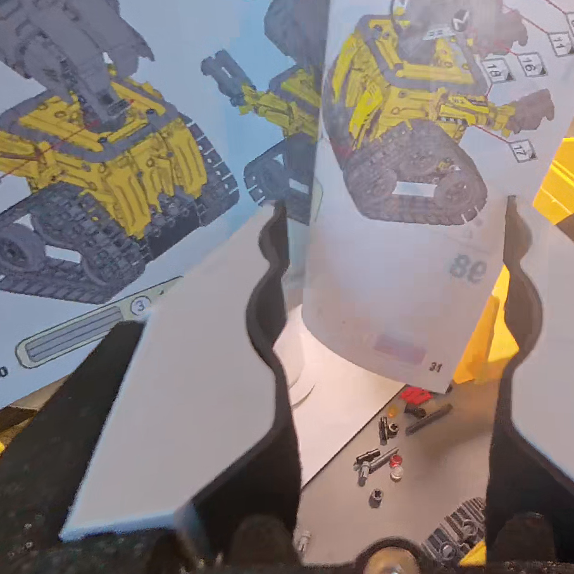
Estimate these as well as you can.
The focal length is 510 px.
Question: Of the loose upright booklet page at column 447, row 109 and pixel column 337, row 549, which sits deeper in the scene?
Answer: Pixel column 337, row 549 is the farther one.

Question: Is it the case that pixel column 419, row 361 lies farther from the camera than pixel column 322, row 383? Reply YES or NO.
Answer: NO

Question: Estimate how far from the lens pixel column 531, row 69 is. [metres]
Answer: Its depth is about 0.136m.

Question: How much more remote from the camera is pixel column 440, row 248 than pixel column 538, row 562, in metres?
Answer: 0.107m behind.

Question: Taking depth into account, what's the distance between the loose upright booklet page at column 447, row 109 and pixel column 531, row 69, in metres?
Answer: They're about 0.028m apart.

